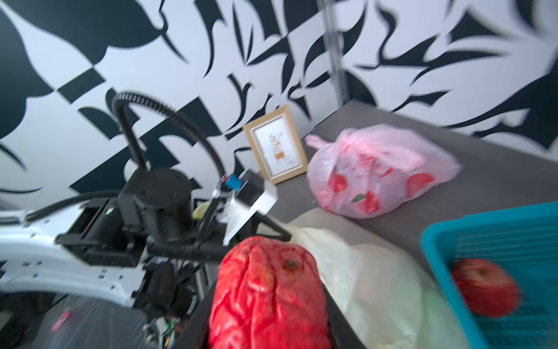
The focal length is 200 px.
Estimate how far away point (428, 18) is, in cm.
43.4
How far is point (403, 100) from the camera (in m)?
0.591
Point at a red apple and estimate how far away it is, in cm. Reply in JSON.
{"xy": [268, 299], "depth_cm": 6.1}
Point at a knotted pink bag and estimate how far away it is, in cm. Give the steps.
Pixel: (377, 172)
Opposite edges: (378, 125), (388, 212)
Size in pixels = sqrt((388 - 378)**2 + (212 - 125)**2) = 88 px
Physical size ~ 15.8 cm
Depth = focal length * physical size / size in pixels = 200 * 15.8 / 88 = 35.9 cm
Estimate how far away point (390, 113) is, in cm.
62.6
